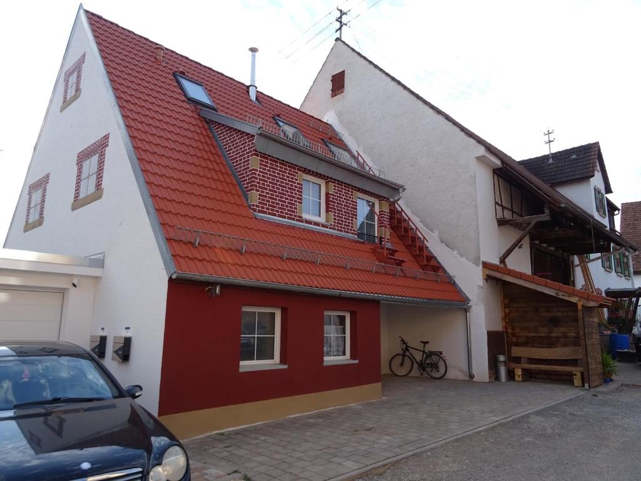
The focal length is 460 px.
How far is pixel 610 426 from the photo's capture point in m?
7.86

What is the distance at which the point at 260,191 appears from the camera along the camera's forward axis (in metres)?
9.38

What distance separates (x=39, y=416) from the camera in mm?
3582

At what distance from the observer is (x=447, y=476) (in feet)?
17.2

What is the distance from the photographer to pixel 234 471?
5195mm

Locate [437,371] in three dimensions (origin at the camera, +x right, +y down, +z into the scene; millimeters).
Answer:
(3449, 3853, 13586)

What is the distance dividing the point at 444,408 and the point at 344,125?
11.9m

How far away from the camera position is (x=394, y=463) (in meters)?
5.68

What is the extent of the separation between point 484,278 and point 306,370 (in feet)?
23.2

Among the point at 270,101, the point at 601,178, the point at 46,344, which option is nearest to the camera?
the point at 46,344

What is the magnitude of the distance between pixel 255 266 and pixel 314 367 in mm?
2307

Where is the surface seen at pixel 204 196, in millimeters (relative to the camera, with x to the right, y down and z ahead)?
(-2103, -788, 8375)

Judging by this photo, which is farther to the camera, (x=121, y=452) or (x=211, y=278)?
(x=211, y=278)

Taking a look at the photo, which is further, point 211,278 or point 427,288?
point 427,288

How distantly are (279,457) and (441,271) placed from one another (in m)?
9.18

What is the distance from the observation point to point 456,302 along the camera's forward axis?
12805 mm

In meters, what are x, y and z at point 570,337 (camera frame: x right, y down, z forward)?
(6.83, 2.66, 12.63)

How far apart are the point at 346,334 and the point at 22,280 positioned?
606 centimetres

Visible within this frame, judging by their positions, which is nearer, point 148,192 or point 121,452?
point 121,452

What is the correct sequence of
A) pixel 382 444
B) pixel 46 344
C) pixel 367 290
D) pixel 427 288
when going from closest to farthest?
pixel 46 344 → pixel 382 444 → pixel 367 290 → pixel 427 288

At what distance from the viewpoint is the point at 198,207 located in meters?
8.01

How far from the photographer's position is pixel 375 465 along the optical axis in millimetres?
5492

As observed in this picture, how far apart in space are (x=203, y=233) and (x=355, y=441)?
388 cm
